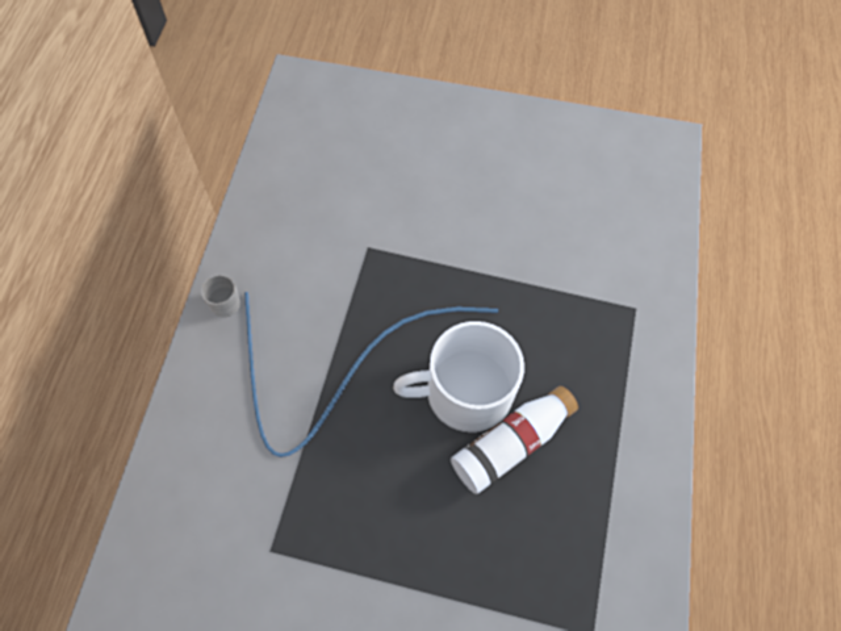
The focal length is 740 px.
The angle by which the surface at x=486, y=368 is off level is 0 degrees.
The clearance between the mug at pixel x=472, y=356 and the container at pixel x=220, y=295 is 20.1cm.
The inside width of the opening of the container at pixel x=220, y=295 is 3.4cm.
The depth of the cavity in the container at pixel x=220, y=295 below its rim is 2.7cm.
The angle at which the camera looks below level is 64 degrees.
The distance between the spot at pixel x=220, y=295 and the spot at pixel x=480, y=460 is 34.0cm.
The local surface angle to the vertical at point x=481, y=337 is 0 degrees.
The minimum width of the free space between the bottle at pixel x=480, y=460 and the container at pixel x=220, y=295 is 28.7cm.
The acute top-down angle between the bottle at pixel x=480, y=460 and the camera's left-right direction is 37 degrees.
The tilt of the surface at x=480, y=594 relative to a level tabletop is 0 degrees.
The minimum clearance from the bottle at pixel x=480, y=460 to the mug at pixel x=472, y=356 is 0.4cm.
